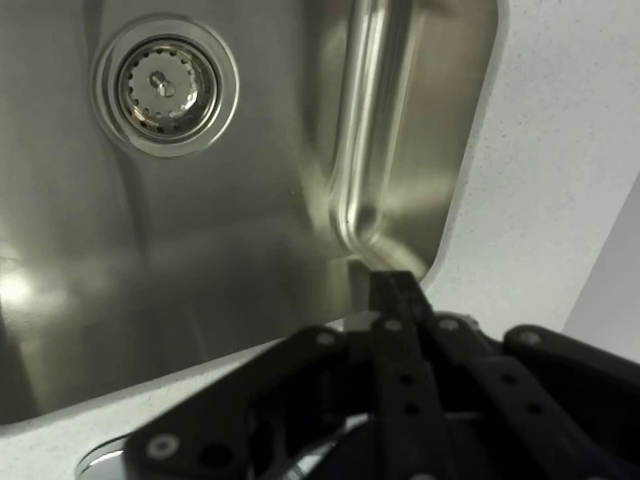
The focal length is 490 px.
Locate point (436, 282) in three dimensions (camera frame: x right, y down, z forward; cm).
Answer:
(10.2, 3.7, 43.7)

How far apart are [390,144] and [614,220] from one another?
27.4 centimetres

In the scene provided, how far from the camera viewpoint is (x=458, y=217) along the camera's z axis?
405mm

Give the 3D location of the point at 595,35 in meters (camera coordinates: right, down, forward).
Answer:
(0.204, -0.152, 0.373)

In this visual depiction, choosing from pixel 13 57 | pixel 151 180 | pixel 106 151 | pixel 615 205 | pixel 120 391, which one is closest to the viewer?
pixel 13 57

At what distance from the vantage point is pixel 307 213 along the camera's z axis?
0.503 metres

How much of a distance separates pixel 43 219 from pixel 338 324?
252 mm

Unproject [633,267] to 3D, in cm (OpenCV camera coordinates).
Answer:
(35.3, 3.1, 56.7)

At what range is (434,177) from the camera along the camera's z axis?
1.354 ft

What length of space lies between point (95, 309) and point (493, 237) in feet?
1.170

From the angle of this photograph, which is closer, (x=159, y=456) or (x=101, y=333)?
(x=159, y=456)

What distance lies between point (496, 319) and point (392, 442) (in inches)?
18.84

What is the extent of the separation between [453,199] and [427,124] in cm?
6.4

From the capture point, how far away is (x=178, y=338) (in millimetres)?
397

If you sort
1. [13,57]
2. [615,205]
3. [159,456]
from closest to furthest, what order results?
[159,456] → [13,57] → [615,205]

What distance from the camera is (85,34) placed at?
321mm

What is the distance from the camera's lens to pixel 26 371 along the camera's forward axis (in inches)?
13.83

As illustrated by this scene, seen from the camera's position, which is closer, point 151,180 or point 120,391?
point 120,391

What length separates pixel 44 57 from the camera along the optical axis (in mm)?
316

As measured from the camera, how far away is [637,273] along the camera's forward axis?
0.563 m

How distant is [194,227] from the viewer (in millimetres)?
450

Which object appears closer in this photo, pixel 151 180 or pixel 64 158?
pixel 64 158

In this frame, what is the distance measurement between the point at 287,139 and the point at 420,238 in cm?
15.2
